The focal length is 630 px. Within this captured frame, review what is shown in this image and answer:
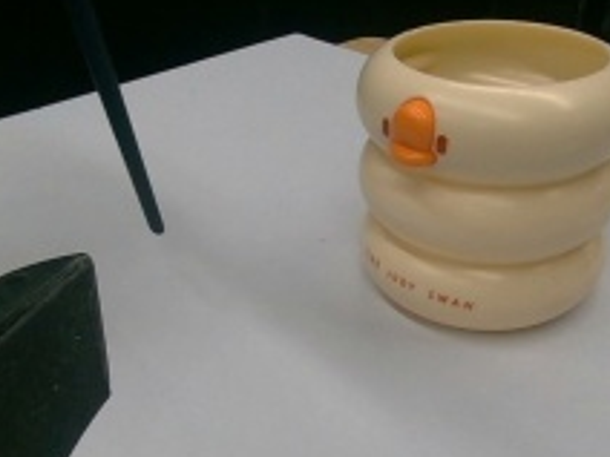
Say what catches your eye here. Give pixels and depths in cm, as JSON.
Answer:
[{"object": "cup", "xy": [490, 191], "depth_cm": 20.6}]

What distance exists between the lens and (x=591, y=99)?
0.19 meters

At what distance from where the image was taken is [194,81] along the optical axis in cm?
51.1

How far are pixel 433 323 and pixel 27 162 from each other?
27.9 cm

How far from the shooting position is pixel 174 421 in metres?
0.22

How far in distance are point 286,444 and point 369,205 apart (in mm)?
95

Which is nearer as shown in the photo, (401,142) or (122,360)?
(401,142)

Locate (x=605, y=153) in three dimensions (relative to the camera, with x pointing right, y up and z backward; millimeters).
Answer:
(101, 25, -203)

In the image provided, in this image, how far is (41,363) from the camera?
0.249 ft

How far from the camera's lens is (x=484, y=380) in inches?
8.71

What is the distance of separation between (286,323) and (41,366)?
184 mm

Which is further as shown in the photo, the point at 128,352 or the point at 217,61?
the point at 217,61

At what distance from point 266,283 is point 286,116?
0.19 meters

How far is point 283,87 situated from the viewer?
49.1cm

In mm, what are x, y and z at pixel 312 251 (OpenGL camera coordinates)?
(4, -11, -300)

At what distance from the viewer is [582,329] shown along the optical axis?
0.24 metres

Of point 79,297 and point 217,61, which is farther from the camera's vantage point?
point 217,61

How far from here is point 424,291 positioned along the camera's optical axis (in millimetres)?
234
